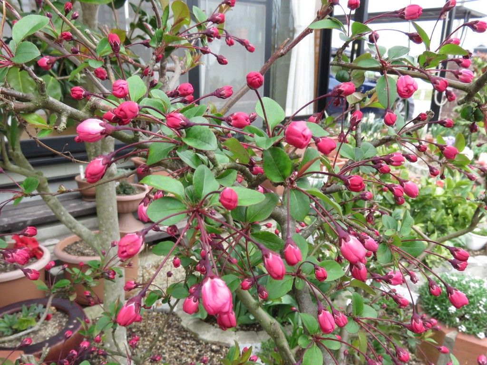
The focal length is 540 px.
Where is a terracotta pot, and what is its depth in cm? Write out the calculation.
Position in the image: (76, 261)
Edges: (54, 254), (135, 280)
Apparent size = sqrt((135 - 54)^2 + (280 - 254)^2) = 85 px
True size: about 29.1 cm
Depth = focal length * true size / apparent size = 540 * 29.1 / 85 = 184.9 cm
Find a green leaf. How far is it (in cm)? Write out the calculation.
Position in the image: (164, 184)
Edges: (143, 177), (183, 190)
Apparent size = sqrt((183 - 143)^2 + (190 - 177)^2) = 42 px
True size: about 3.9 cm
Depth = focal length * true size / apparent size = 540 * 3.9 / 42 = 50.1 cm
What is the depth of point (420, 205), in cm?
240.0
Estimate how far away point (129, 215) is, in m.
2.228
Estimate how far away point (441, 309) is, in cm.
158.0
